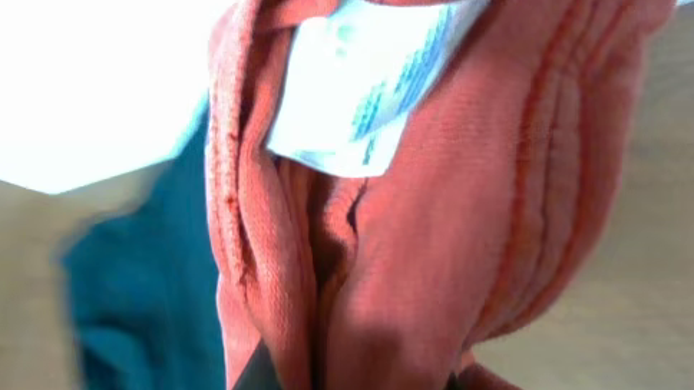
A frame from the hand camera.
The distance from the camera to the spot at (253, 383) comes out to 0.066 meters.
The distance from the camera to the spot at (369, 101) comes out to 0.088 meters.
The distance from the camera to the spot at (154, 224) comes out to 0.450 meters.
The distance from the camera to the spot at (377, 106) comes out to 0.088 meters.
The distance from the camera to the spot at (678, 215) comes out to 0.334 meters.
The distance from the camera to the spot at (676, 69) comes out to 0.363 meters.
